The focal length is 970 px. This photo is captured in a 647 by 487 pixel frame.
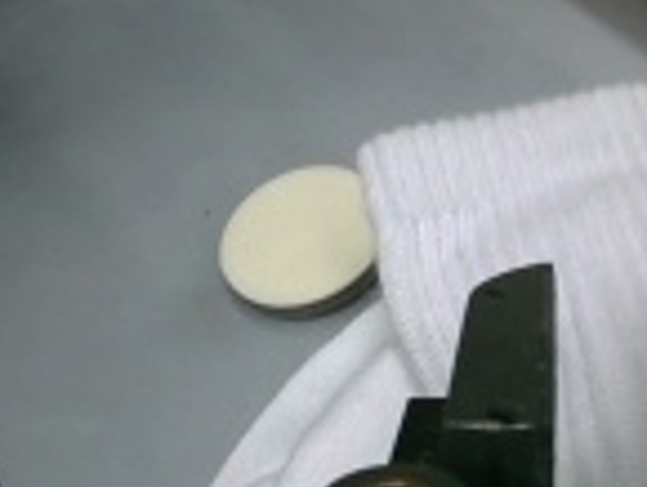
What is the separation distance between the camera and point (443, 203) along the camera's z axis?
0.172 metres

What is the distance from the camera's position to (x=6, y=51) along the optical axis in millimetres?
282

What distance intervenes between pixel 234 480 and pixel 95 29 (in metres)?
0.150

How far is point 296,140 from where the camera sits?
22.7cm

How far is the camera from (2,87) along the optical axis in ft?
0.893

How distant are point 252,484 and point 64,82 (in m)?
0.136

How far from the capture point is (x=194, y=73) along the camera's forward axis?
0.830 ft

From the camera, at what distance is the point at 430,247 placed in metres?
0.168

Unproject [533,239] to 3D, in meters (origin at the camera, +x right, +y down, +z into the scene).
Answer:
(0.035, -0.001, 0.160)

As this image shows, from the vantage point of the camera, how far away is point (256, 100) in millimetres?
240

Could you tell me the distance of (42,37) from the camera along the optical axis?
0.924ft

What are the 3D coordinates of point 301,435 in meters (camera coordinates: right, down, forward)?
(-0.003, 0.033, 0.170)

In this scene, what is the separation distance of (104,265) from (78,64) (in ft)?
0.234

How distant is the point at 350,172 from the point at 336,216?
0.012 meters

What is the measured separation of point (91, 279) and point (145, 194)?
0.023 m

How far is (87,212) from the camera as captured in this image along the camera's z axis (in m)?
0.233

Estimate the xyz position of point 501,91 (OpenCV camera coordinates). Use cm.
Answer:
(4.0, -3.4, 21.6)
